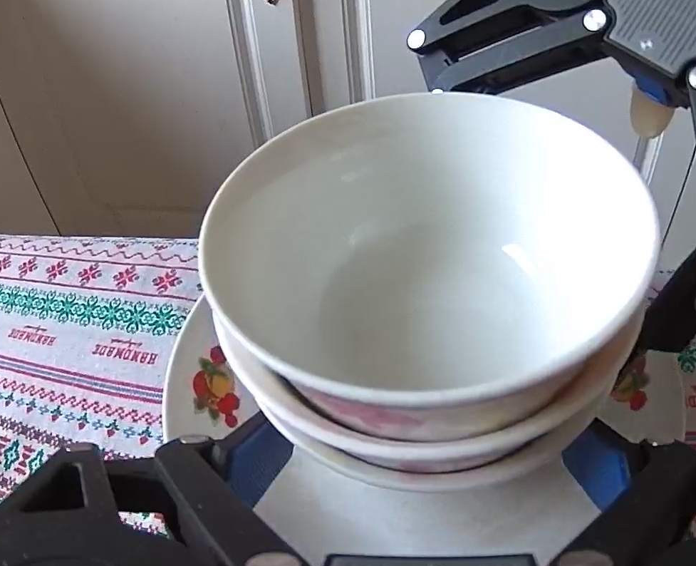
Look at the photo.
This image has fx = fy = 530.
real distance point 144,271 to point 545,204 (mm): 220
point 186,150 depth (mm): 849
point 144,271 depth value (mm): 283
